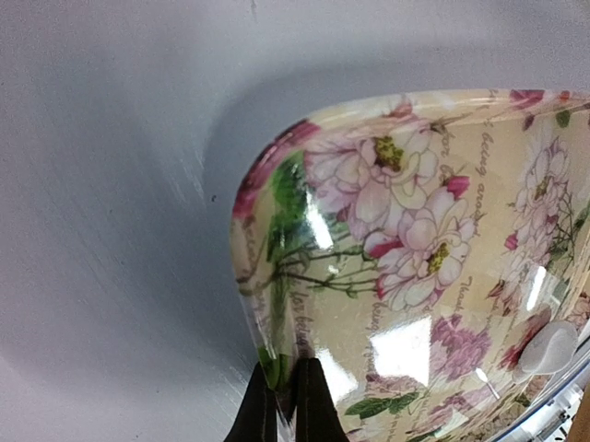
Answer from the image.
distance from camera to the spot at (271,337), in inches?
3 inches.
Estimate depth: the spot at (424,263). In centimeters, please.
8 centimeters.
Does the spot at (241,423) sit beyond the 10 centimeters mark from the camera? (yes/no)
No.
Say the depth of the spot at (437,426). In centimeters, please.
15 centimeters.
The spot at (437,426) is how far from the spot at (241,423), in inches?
6 inches.
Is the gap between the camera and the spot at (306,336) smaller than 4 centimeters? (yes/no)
No.
